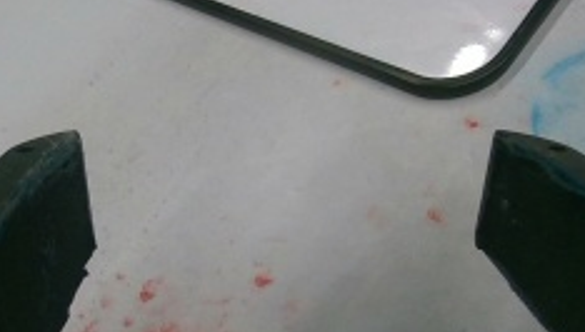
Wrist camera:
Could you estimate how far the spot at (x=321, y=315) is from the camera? approximately 129 millimetres
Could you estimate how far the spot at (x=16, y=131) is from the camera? approximately 193 millimetres
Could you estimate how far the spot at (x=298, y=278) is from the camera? approximately 136 millimetres
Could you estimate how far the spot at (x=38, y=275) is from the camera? approximately 83 millimetres
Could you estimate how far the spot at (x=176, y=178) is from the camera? approximately 162 millimetres
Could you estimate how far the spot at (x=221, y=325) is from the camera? approximately 134 millimetres
